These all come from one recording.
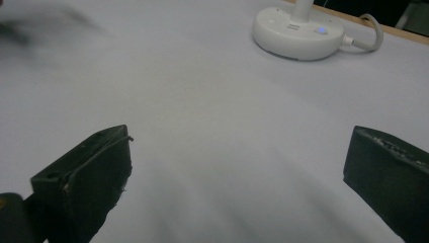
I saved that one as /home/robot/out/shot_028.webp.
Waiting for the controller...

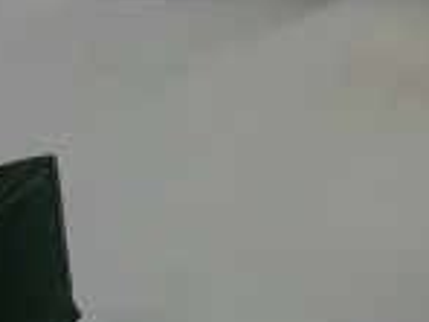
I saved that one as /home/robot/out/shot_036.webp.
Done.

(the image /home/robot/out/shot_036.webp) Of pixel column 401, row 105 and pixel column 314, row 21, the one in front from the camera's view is pixel column 401, row 105.
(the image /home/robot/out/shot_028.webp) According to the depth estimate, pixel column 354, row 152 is 8.1cm from the camera.
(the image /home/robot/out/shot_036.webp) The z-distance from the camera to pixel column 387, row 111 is 26.1cm.
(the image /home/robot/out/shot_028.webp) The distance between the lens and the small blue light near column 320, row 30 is 26.3cm.
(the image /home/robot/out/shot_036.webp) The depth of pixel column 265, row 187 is 23.0cm.
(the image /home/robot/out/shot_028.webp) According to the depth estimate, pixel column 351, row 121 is 20.1cm from the camera.
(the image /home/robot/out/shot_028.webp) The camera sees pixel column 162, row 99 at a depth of 21.3cm.
